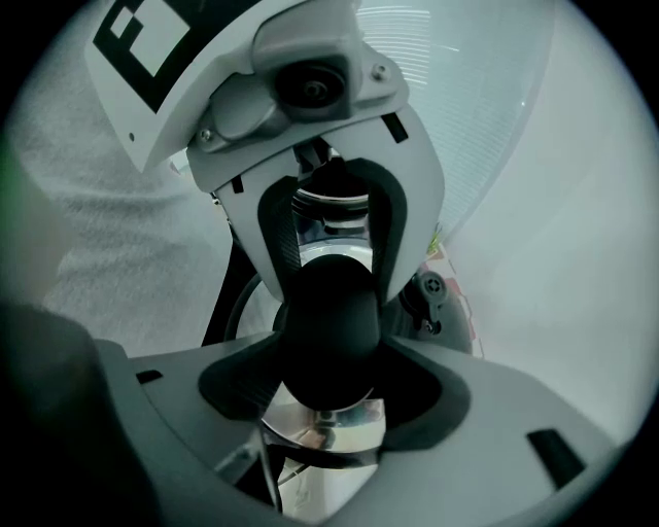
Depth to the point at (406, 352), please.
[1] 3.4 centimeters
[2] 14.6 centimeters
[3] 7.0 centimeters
[3]

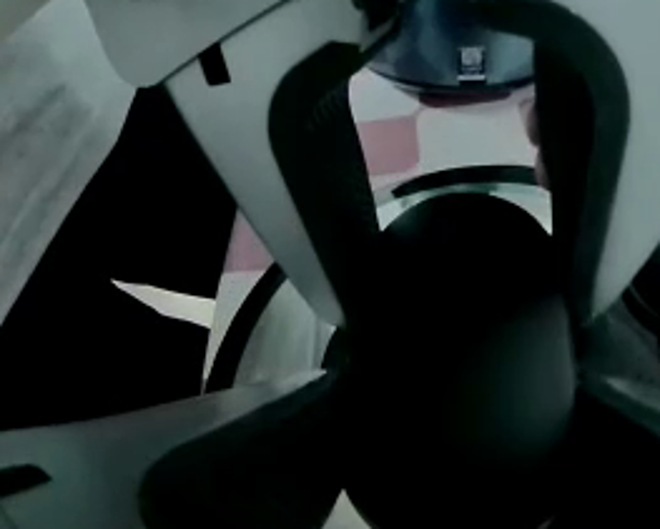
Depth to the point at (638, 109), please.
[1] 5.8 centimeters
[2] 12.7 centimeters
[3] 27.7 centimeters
[1]

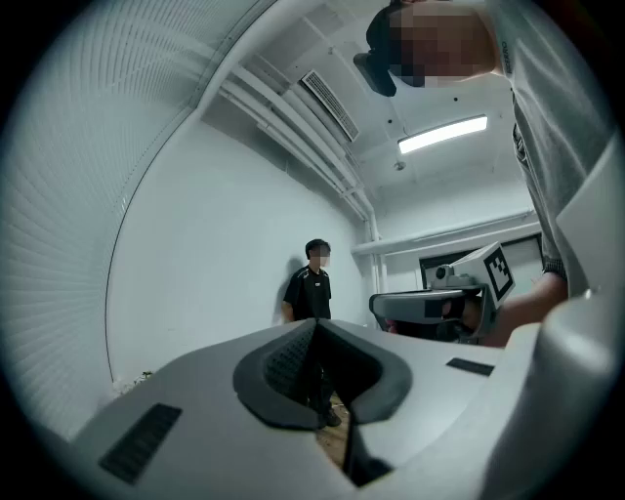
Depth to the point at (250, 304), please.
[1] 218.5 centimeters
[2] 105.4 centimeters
[2]

